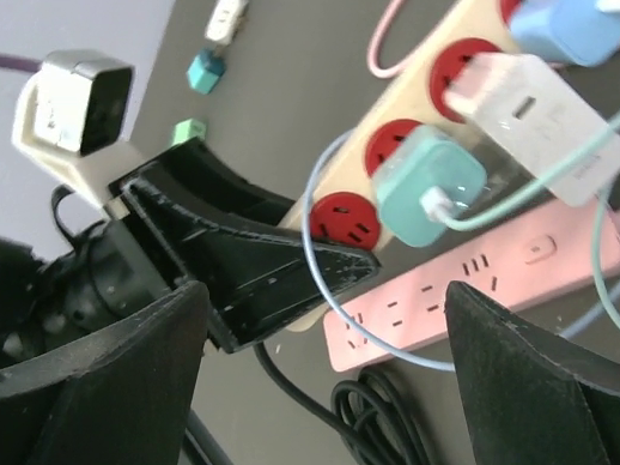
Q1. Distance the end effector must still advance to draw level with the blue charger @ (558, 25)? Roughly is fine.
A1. 7 centimeters.

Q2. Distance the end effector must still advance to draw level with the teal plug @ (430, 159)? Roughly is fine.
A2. 5 centimeters.

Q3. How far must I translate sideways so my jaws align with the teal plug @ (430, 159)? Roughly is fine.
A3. Right 4 centimeters.

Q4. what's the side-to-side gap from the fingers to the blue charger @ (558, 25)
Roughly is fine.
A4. Right 8 centimeters.

